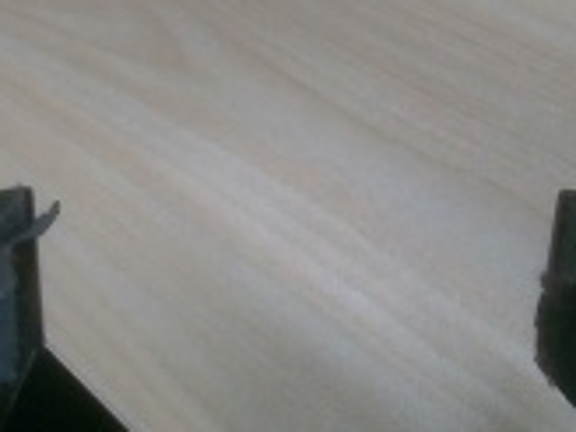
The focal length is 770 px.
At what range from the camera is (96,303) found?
5.73 inches

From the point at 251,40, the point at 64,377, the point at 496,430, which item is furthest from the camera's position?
the point at 251,40

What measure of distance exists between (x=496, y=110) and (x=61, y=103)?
0.309 feet

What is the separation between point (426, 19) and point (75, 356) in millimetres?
101

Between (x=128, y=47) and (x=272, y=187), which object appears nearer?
(x=272, y=187)

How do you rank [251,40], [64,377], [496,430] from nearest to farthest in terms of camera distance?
[496,430]
[64,377]
[251,40]

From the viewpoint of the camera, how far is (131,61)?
0.566 feet

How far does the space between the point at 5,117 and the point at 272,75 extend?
2.45 inches

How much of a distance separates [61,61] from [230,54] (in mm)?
41

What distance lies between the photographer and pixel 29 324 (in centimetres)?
9.3

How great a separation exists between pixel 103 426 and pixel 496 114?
0.321 feet

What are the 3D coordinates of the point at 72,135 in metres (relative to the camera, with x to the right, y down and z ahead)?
(-0.048, -0.018, 0.165)

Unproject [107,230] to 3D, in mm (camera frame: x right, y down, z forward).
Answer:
(-37, 3, 153)

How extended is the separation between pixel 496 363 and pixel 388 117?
2.09 inches

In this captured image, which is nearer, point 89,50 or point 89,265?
point 89,265

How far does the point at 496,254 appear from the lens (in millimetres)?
140

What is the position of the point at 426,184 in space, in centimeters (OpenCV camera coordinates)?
(2.6, -0.6, 14.8)

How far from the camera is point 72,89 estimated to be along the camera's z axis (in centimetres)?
17.1

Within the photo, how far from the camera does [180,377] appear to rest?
137 millimetres

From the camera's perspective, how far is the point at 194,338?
140 millimetres

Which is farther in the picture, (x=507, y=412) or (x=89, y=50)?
(x=89, y=50)

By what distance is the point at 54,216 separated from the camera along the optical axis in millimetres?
155

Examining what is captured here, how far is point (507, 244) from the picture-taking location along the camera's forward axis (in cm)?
14.1
